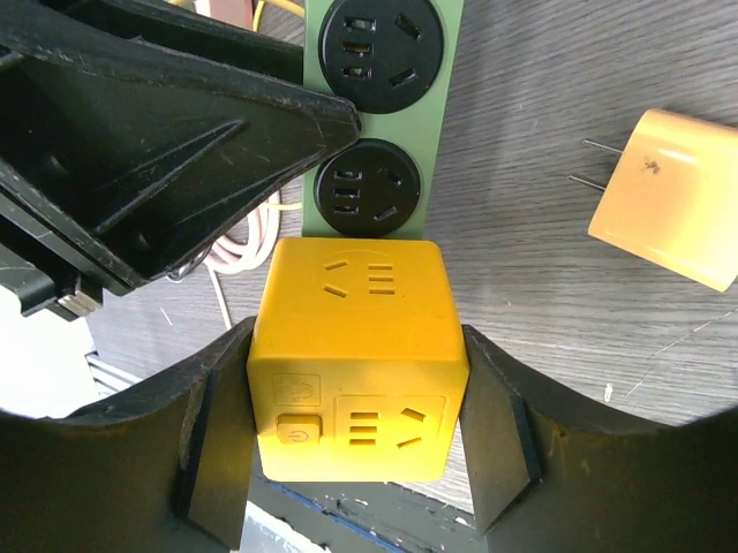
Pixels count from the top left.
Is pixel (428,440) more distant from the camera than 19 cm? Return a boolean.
false

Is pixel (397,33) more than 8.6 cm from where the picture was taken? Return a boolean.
true

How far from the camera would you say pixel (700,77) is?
13.7 cm

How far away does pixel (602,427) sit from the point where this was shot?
6.2 cm

